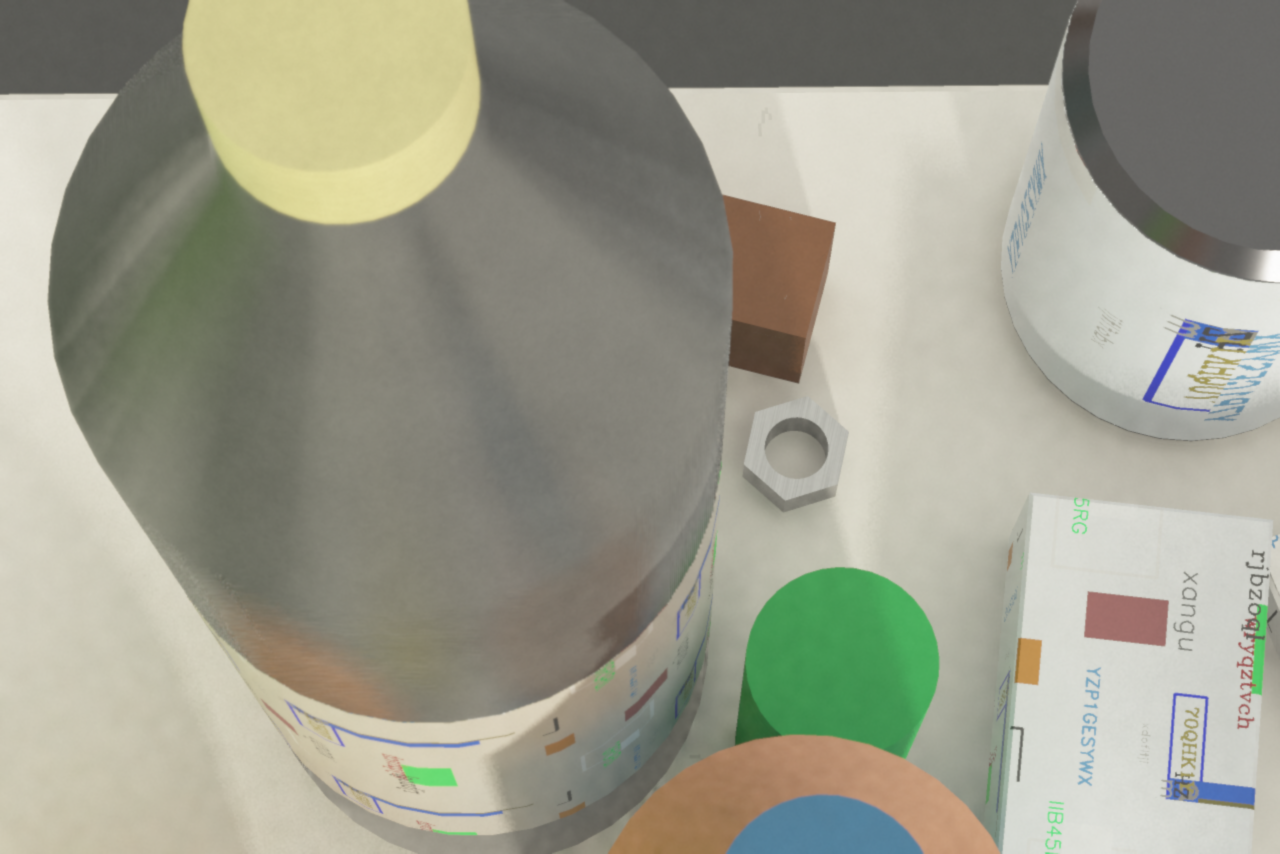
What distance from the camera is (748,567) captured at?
0.63m

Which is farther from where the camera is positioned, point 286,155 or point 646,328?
point 646,328

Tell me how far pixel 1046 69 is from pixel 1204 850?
81.4cm

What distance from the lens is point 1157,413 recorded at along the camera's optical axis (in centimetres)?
61.4

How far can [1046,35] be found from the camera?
1355 millimetres

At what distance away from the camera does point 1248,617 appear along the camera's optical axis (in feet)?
1.92

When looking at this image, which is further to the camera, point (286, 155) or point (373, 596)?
point (373, 596)

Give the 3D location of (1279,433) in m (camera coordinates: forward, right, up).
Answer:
(0.634, 0.130, -0.001)

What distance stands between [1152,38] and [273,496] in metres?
0.22

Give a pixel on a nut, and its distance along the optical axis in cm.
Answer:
(801, 421), 62.8 cm

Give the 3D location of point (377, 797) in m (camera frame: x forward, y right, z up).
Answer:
(0.548, -0.046, -0.065)

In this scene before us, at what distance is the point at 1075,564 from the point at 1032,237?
2.47 inches

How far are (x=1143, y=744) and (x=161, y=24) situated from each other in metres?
0.87

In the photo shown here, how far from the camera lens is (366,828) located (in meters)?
0.61

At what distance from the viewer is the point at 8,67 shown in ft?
4.44

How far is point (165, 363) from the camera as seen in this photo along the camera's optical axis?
0.37 meters

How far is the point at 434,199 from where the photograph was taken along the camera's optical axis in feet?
1.11

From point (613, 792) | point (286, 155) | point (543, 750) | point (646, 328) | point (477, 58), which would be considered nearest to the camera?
point (286, 155)

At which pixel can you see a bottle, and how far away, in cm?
[417,393], 36.0 cm
